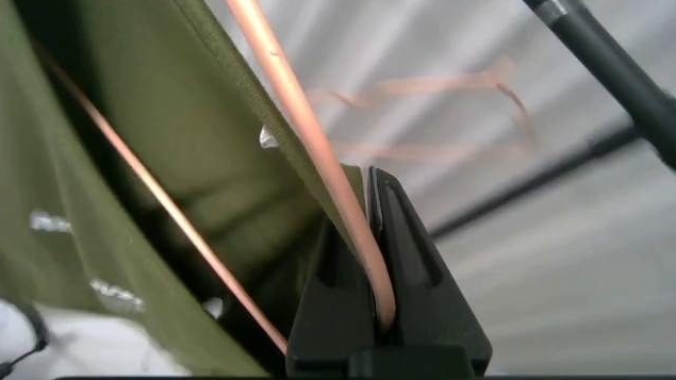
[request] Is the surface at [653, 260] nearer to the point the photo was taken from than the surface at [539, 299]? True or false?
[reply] true
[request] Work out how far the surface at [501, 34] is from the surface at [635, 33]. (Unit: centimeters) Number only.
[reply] 24.3
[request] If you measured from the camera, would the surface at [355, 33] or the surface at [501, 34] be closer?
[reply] surface at [501, 34]
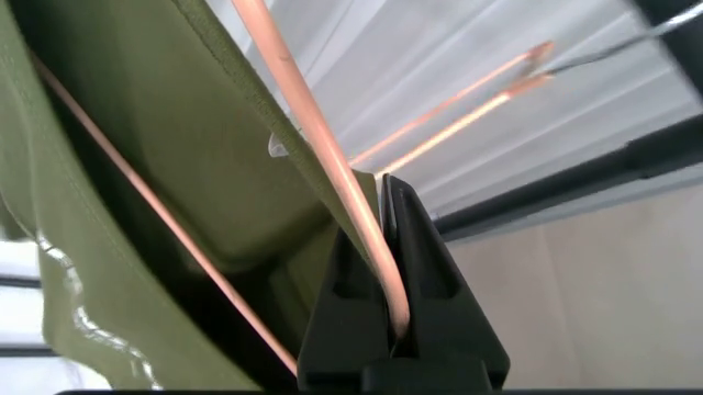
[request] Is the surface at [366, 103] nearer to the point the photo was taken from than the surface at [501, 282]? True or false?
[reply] true
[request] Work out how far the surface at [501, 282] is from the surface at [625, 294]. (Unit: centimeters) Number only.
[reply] 36.6
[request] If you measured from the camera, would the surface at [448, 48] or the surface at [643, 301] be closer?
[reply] surface at [448, 48]
